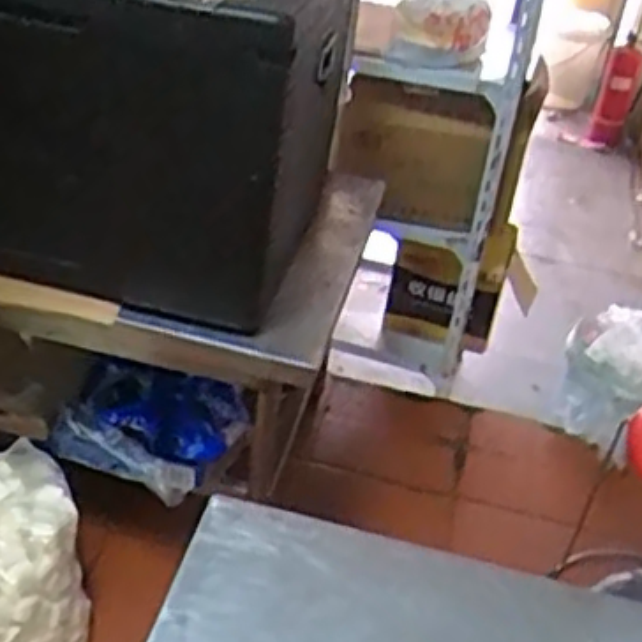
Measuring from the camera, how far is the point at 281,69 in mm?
1313

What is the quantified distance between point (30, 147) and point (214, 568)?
2.770 ft

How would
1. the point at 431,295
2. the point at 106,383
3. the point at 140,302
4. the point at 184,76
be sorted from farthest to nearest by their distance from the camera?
1. the point at 431,295
2. the point at 106,383
3. the point at 140,302
4. the point at 184,76

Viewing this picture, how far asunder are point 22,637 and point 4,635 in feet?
0.097

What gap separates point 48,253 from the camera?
4.928 ft

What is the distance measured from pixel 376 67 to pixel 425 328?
729mm

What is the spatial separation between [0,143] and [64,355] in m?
0.665

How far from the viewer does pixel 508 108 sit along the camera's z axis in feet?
7.153

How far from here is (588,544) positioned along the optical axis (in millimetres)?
2094

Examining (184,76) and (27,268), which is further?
(27,268)

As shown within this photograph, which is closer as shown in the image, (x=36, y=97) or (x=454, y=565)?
(x=454, y=565)

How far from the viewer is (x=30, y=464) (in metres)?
1.666

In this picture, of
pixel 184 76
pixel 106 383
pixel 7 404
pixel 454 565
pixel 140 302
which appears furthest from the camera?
pixel 106 383

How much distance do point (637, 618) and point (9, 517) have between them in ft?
3.454

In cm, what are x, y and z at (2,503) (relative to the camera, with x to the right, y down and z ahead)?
(-50.9, 29.2, 158.0)

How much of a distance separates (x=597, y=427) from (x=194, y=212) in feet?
5.008

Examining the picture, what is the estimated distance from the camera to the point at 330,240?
6.747 ft

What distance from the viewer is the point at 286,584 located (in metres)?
0.788

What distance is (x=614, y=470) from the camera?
2.318 metres

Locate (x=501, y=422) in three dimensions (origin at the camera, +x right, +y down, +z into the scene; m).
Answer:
(0.418, 0.234, 2.349)

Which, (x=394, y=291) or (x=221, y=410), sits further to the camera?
(x=394, y=291)

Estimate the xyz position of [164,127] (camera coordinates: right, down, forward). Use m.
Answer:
(-0.212, -0.262, 1.334)

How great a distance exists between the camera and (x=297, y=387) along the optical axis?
1.607 m
